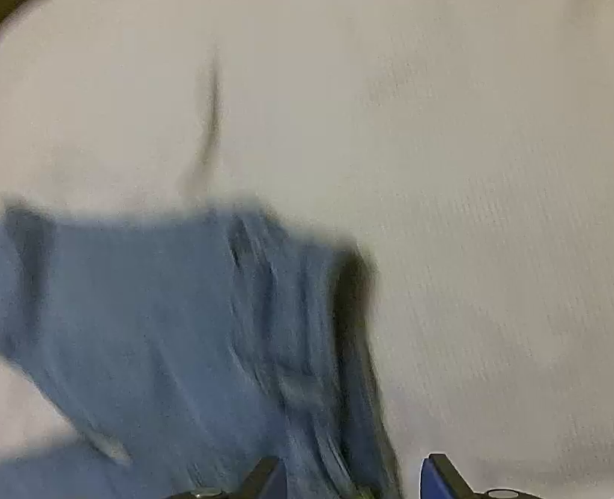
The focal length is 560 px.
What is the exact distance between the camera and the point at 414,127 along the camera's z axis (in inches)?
13.94

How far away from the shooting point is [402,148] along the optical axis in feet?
1.173

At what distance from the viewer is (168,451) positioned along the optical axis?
418mm

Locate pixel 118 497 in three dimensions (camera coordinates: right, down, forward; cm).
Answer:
(-17.2, 21.2, 43.4)

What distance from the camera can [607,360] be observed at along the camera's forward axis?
256 millimetres

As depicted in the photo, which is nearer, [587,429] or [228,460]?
[587,429]

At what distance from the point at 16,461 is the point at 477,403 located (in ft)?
1.785

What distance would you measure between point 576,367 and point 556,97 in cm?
15.6

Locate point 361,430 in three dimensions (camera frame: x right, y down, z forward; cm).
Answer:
(3.3, 11.2, 33.0)

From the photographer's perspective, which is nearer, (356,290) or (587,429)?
(587,429)

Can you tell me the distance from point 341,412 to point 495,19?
0.276m

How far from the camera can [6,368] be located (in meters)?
0.657

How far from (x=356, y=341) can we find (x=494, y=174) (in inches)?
5.37

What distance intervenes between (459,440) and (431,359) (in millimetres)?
52

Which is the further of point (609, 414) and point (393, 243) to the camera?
point (393, 243)

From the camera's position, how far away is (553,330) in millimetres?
278

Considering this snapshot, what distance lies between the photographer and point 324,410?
0.334 metres

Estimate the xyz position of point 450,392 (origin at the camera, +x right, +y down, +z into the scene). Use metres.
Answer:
(0.085, 0.084, 0.311)

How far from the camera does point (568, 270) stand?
275mm

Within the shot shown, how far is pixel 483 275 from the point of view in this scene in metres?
0.308
